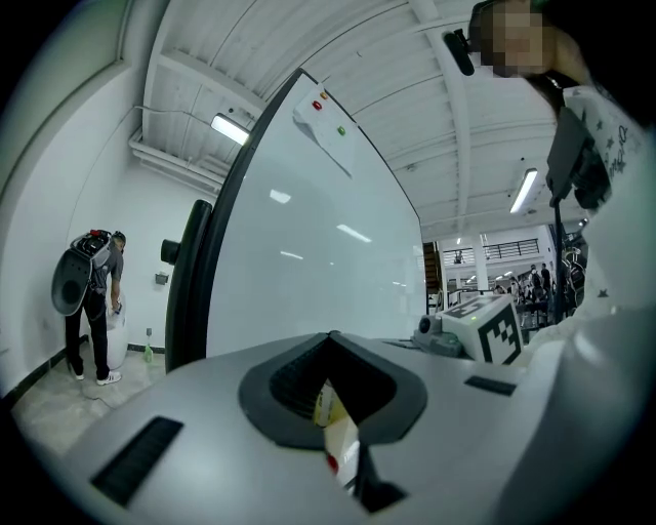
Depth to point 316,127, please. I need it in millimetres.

293 millimetres.

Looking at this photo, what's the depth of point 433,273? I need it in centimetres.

That's 359.2 centimetres.

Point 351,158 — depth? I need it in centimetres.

The camera is 39.5 centimetres from point 351,158.

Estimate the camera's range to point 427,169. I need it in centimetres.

Its depth is about 164.7 centimetres.

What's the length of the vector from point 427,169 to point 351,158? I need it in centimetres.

My estimate is 197.9 centimetres.

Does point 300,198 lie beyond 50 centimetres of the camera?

no

